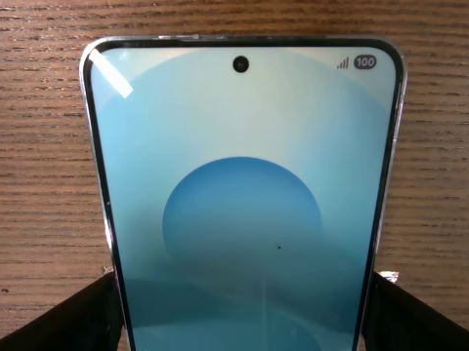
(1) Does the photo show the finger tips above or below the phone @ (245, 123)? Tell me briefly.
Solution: In the photo, the finger tips are below the phone @ (245, 123).
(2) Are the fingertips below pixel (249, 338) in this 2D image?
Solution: No.
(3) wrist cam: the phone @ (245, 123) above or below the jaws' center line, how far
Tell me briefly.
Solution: Approximately 5.2 cm up.
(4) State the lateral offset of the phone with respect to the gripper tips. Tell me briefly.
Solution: It's 0.1 cm right.
